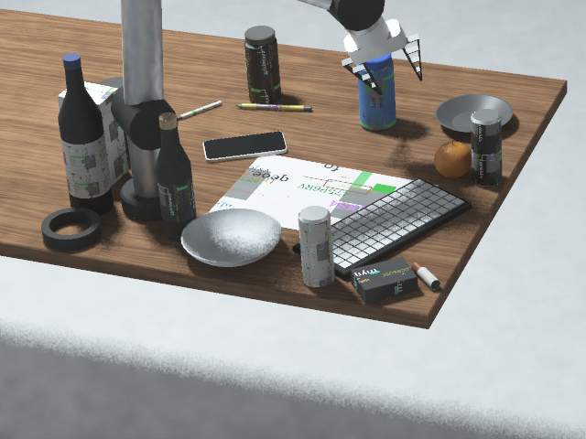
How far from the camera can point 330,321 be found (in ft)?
16.613

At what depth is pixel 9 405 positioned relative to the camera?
4871 millimetres

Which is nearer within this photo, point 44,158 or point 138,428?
point 44,158

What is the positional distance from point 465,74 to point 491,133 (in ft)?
1.435

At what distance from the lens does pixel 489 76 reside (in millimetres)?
4143

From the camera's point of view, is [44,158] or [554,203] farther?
[554,203]

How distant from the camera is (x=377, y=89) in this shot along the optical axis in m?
3.912

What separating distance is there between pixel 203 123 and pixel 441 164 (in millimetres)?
509

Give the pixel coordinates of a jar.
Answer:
(262, 65)

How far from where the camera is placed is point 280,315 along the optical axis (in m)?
5.097

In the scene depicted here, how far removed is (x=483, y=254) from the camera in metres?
5.258

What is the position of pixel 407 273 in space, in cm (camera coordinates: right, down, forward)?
(18.9, 8.8, 353.9)

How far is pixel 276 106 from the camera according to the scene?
13.392ft

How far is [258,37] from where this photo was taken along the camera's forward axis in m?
4.037

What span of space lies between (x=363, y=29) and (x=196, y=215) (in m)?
0.432

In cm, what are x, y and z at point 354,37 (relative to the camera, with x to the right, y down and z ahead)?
(10.8, -31.6, 375.1)

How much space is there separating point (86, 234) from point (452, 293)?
1.599 meters

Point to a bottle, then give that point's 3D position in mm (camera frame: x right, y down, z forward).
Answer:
(174,180), at (-201, -66, 3656)

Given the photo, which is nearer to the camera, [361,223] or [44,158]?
[361,223]
